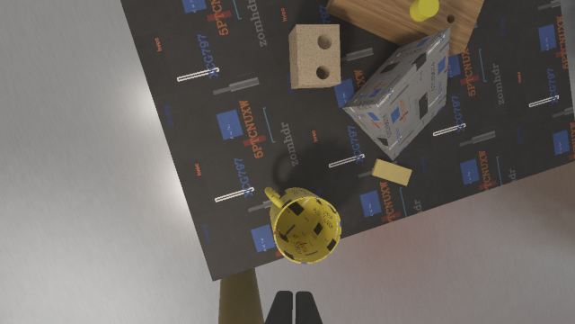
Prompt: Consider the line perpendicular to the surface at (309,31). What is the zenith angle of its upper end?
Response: 0 degrees

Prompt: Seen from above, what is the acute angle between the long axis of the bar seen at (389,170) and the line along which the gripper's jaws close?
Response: 17 degrees

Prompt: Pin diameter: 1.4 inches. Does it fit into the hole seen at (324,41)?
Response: Nope

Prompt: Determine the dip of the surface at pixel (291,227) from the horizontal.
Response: 0 degrees

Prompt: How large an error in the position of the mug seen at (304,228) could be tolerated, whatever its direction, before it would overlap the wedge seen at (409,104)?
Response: 5.1 inches

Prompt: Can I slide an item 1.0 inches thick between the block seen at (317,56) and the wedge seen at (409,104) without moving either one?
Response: Yep

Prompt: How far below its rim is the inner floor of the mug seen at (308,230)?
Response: 3.4 inches

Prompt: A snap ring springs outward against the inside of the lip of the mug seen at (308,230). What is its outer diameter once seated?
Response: 3.6 inches

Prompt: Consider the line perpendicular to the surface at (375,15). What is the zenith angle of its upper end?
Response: 89 degrees

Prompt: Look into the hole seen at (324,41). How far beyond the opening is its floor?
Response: 0.5 inches

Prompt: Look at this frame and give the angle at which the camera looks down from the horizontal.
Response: 78 degrees

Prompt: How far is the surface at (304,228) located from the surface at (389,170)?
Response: 6.9 inches

